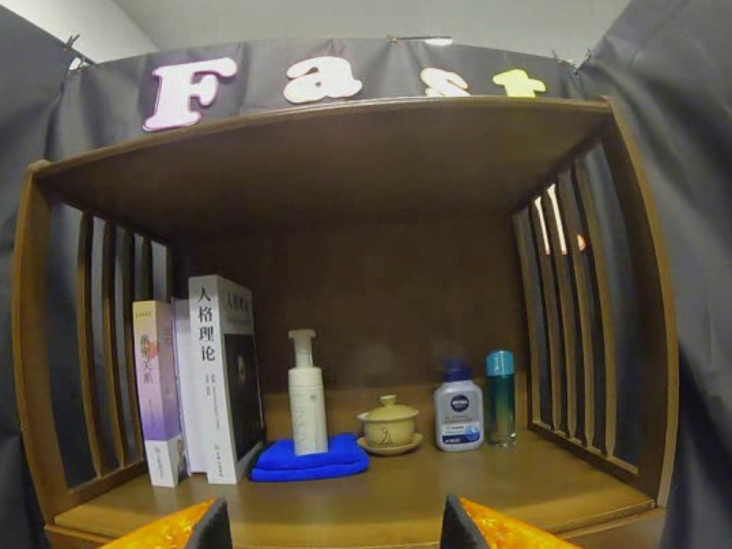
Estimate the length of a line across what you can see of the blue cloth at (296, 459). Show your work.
Physical span ≈ 12.5 cm
Endpoints: (255, 463), (364, 453)
Apparent span = sqrt((364 - 255)^2 + (463 - 453)^2) = 109 px
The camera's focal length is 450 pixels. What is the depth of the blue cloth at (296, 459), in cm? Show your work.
Distance from the camera = focal length * physical span / apparent span = 450 * 12.5 / 109 = 51.6 cm
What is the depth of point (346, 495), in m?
0.420
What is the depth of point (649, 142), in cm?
103.3
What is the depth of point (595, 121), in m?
0.319
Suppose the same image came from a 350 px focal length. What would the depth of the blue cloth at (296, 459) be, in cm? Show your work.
Distance from the camera = focal length * physical span / apparent span = 350 * 12.5 / 109 = 40.1 cm
